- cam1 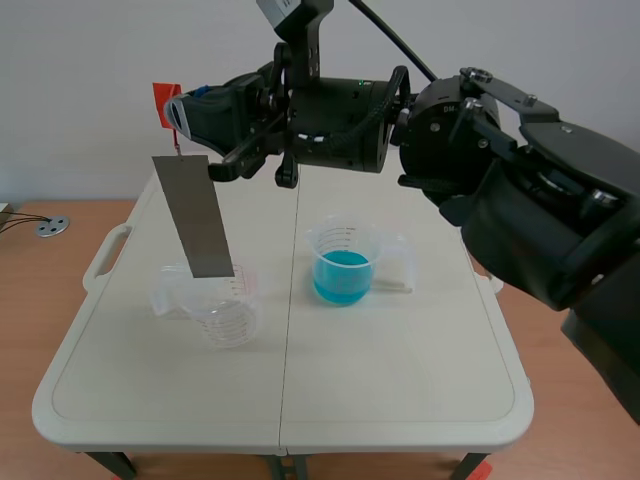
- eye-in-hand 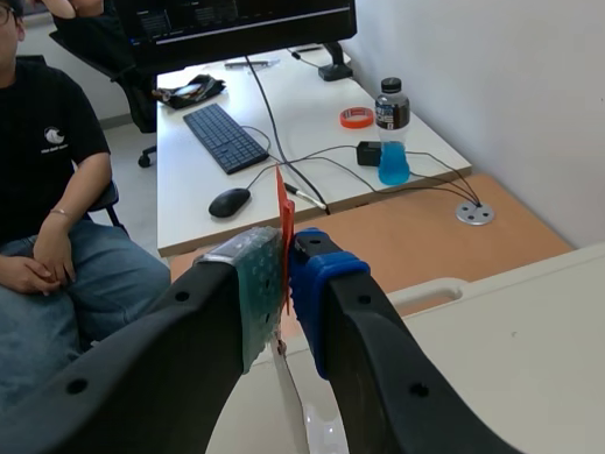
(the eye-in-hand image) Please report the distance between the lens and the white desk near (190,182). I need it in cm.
Somewhere near 110.8 centimetres.
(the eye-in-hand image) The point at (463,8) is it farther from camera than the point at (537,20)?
yes
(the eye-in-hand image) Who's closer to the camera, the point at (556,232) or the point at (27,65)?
The point at (556,232) is nearer the lens.
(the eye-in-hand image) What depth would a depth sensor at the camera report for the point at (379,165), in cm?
That's 99.5 centimetres.
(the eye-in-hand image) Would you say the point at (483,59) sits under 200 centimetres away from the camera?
yes
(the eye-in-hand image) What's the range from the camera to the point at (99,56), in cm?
Somewhere near 231.4 centimetres.
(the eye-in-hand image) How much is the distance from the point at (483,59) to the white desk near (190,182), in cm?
About 70.0 centimetres apart.
